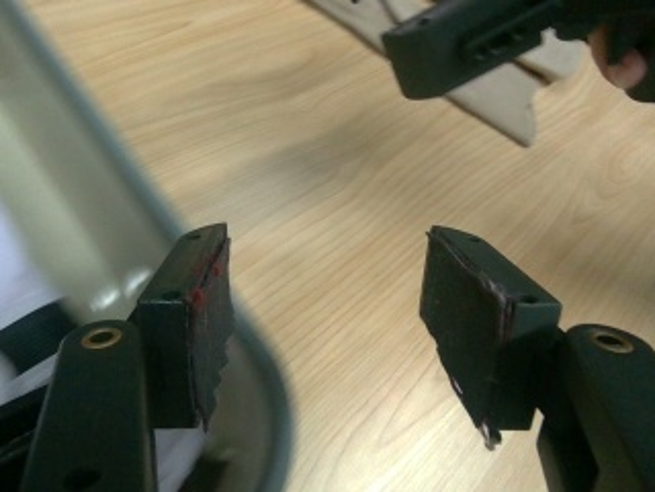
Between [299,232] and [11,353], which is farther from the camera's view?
[299,232]

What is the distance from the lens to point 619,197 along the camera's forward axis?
0.382 m

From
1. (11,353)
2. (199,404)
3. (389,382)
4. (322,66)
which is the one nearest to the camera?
(199,404)

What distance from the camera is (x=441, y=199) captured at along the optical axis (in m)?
0.311

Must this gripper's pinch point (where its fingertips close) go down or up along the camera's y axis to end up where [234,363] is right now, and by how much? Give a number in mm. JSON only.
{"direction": "down", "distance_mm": 25}

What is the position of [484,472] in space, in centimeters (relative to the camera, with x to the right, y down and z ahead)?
(7.7, 11.2, 22.7)

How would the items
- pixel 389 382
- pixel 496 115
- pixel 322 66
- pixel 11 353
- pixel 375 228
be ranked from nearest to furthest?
pixel 11 353
pixel 389 382
pixel 375 228
pixel 322 66
pixel 496 115

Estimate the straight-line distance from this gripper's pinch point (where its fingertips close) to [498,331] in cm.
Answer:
4.6

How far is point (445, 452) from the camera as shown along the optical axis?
0.225 metres

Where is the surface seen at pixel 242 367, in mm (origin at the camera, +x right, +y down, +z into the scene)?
(-24, 34, 122)

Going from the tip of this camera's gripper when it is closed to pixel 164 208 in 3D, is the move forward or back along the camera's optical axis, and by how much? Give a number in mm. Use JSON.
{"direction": "forward", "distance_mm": 18}

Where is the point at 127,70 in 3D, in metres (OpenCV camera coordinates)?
(-0.127, -0.111, 0.270)

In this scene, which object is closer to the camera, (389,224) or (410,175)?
(389,224)

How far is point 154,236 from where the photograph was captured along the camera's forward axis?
0.145m

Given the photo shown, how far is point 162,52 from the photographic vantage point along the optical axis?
0.946ft

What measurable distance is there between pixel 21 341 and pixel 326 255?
16.6cm

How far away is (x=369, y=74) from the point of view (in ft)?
1.151

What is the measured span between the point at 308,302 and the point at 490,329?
0.162 metres

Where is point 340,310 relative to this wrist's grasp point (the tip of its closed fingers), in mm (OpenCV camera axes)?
(8, 27, 129)

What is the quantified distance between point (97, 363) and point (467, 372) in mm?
67

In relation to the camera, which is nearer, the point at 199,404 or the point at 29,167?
the point at 199,404

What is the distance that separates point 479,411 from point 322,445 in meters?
0.138

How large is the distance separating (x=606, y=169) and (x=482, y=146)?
12.5 centimetres

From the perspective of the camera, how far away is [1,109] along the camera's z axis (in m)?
0.204

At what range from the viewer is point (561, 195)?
14.09 inches

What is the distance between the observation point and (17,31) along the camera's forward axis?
0.163 meters

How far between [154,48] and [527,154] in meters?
0.292
